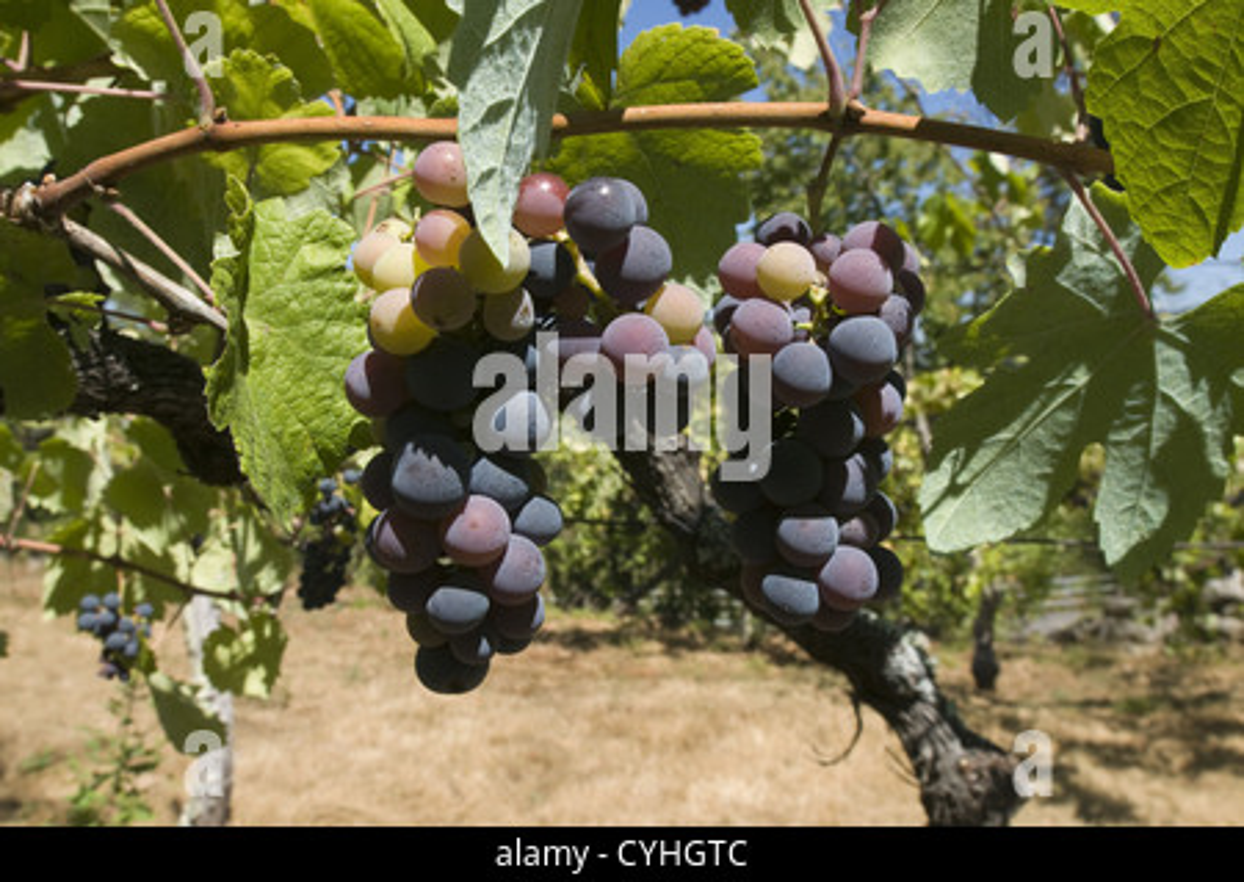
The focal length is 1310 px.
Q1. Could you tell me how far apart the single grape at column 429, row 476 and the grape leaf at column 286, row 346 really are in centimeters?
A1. It's about 6.0 centimetres.

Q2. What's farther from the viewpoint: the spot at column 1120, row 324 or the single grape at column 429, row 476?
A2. The spot at column 1120, row 324 is the more distant one.

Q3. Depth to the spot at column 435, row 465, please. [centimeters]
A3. I'd estimate 30.4 centimetres.

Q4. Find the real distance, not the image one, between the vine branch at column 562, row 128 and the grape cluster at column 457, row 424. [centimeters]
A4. It comes to 7.8 centimetres.

